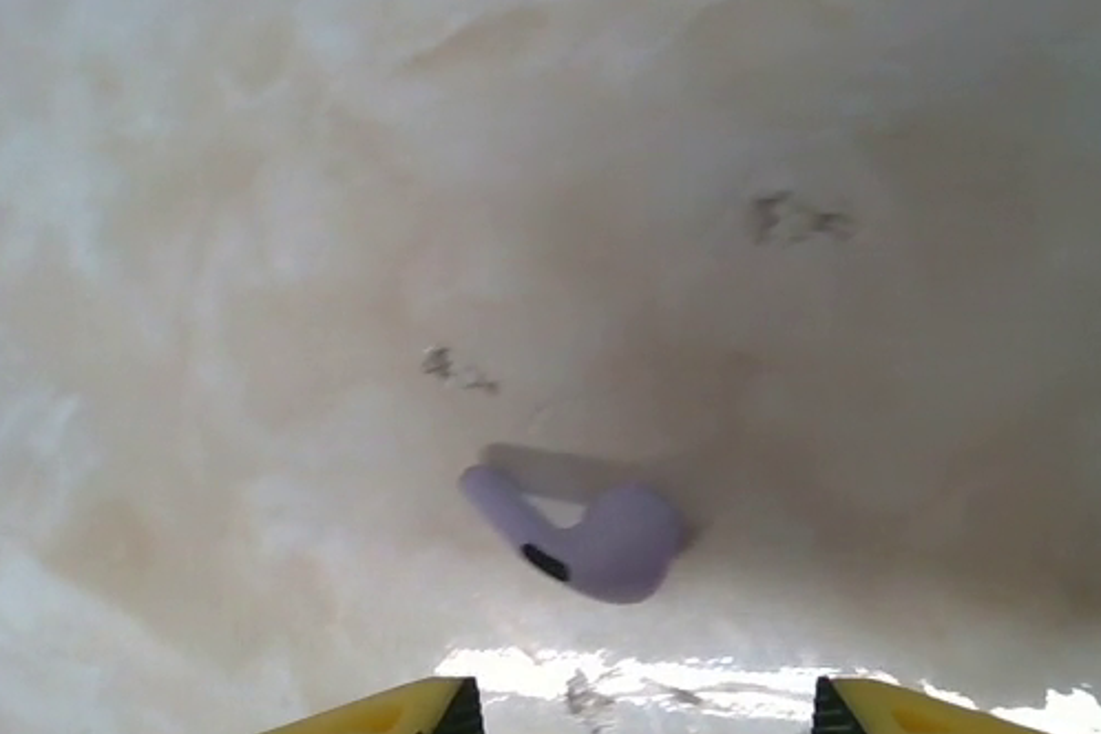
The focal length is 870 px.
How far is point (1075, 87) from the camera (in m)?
0.10
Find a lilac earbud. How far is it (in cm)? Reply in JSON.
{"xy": [611, 558], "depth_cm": 12.4}
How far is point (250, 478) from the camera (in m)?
0.14
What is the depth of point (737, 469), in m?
0.12
